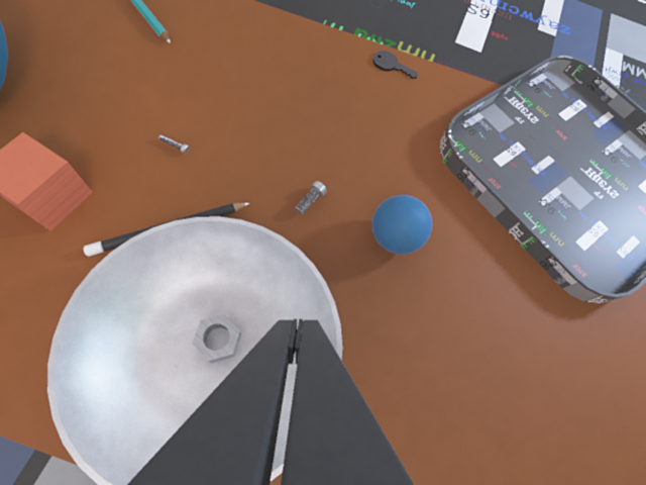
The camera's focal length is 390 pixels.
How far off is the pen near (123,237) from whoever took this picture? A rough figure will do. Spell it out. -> twenty-seven centimetres
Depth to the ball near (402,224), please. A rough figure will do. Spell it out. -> twenty-six centimetres
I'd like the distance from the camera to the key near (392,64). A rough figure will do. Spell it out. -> thirty-seven centimetres
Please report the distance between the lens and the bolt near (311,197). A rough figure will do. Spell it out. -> thirty centimetres
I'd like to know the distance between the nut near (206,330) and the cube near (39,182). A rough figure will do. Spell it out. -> fourteen centimetres
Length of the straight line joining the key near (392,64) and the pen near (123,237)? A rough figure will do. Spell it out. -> twenty-eight centimetres
